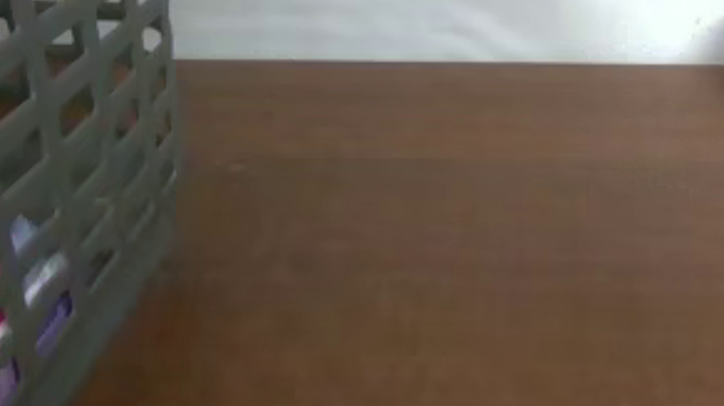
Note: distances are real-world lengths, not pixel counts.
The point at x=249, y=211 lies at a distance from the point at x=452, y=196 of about 114 mm.
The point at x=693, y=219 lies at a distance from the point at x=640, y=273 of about 61 mm.
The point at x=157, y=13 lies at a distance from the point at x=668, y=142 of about 317 mm.
